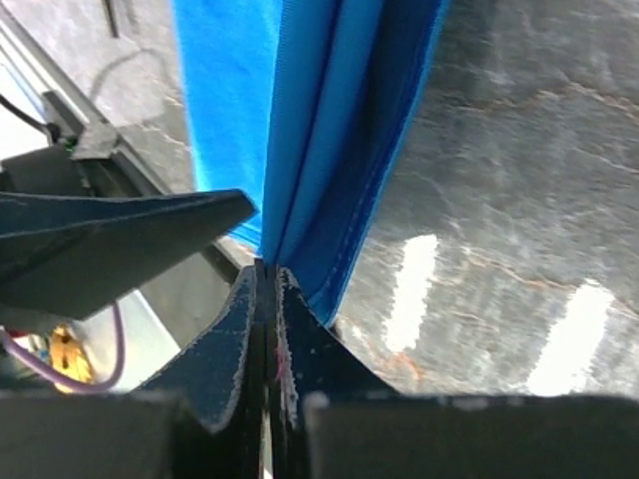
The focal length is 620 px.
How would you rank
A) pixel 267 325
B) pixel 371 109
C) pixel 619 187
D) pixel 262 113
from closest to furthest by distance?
pixel 267 325 < pixel 619 187 < pixel 371 109 < pixel 262 113

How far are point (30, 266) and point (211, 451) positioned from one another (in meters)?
0.121

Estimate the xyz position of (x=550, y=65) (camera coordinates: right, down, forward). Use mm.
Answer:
(52, -39, 139)

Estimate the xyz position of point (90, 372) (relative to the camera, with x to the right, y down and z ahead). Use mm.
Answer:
(-318, 184, 843)

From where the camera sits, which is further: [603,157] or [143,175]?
[143,175]

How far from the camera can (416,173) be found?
0.614 feet

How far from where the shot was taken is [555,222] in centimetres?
15.4

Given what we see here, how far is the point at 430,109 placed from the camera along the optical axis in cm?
17.3

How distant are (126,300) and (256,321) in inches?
18.48

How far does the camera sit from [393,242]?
0.685 feet

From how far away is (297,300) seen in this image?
11.7 cm

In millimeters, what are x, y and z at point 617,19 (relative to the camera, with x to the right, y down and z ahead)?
(60, -44, 124)

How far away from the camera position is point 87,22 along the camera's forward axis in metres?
0.386

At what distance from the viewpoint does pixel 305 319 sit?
4.19 inches

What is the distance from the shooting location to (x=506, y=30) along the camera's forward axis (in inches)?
5.68

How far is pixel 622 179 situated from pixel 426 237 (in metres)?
0.068

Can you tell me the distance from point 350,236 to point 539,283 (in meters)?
0.051

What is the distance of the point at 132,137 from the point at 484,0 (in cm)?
29.0

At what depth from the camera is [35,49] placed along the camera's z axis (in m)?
0.529

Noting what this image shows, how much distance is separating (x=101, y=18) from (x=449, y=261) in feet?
0.925

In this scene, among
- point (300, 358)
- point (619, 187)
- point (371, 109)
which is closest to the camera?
point (300, 358)

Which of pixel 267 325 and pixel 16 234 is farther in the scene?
pixel 16 234

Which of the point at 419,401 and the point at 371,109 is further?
the point at 371,109
